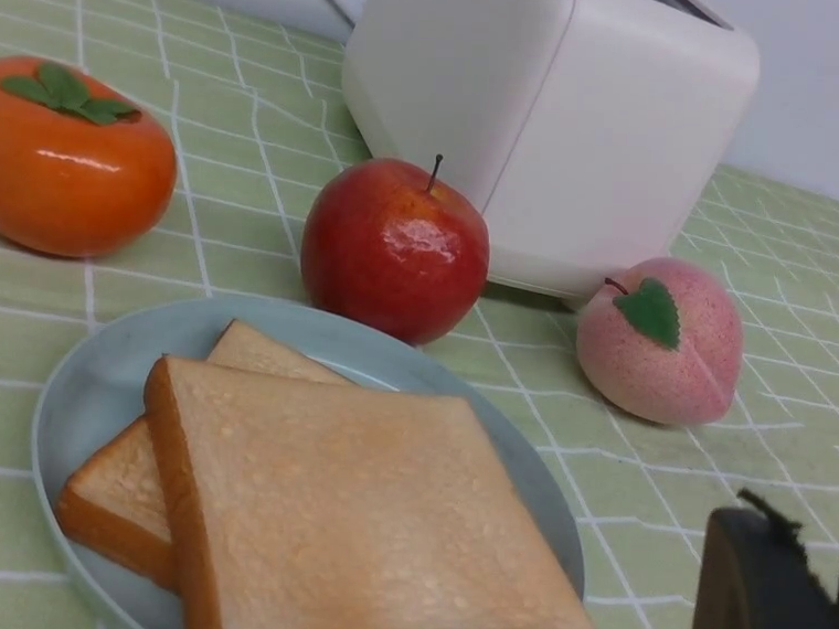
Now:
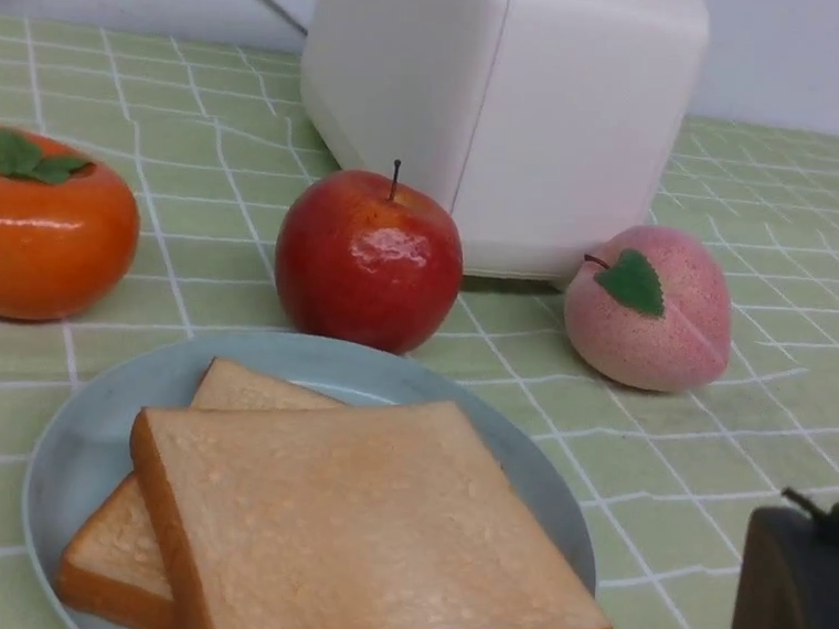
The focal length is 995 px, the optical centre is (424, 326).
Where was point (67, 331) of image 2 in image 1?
[89, 271]
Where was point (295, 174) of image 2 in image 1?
[326, 157]
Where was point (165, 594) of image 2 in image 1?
[164, 536]
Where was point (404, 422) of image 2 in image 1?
[415, 408]
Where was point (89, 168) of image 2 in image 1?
[136, 115]
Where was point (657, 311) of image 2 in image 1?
[671, 343]
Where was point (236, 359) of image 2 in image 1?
[254, 324]
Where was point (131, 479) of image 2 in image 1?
[142, 422]
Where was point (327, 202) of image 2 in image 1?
[364, 185]
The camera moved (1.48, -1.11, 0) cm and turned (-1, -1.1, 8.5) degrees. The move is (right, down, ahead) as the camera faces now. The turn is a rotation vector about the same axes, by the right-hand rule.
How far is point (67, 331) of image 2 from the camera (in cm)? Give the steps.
Same point in image 1: (89, 271)
Lens distortion: small
Without the rotation = (89, 271) rotated by (1, 1.1, -8.5) degrees = (104, 302)
Shift in x = 104 − 67 = 37 px
Pixels from centre = 104 − 424 = -320 px
Depth = (focal length × move right − pixels from centre × move ahead) / shift = (995 × 1.48 − (-320) × 0) / 37 = (1472.6 − 0) / 37 = 1472.6 / 37 = 39.8 cm
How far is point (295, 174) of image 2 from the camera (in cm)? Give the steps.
Same point in image 1: (326, 157)
Lens distortion: small
Without the rotation = (326, 157) rotated by (1, 1.1, -8.5) degrees = (320, 154)
Shift in x = 320 − 295 = 25 px
Pixels from centre = 320 − 424 = -104 px
Depth = (focal length × move right − pixels from centre × move ahead) / shift = (995 × 1.48 − (-104) × 0) / 25 = (1472.6 − 0) / 25 = 1472.6 / 25 = 58.9 cm
